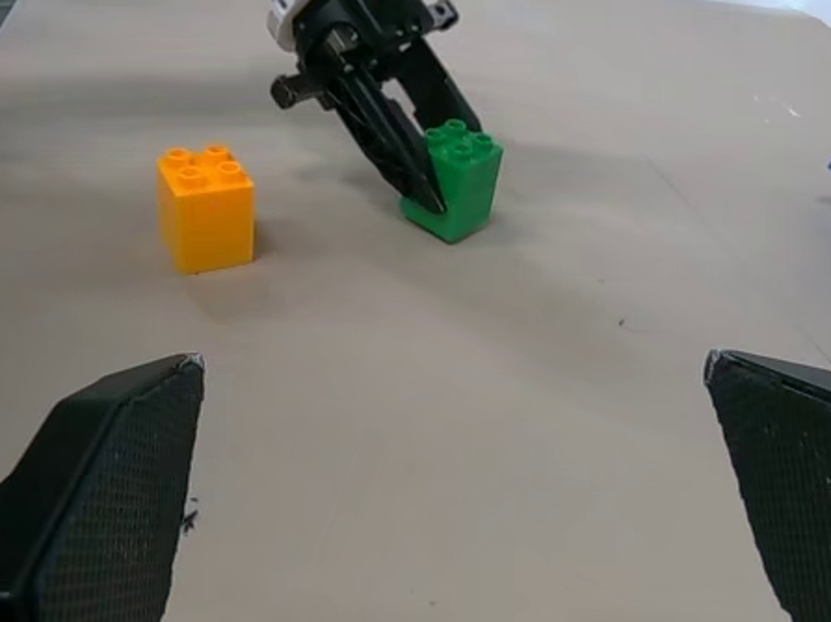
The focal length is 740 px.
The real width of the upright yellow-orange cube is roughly 3.9cm.
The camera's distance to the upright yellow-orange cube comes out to 28.2cm.
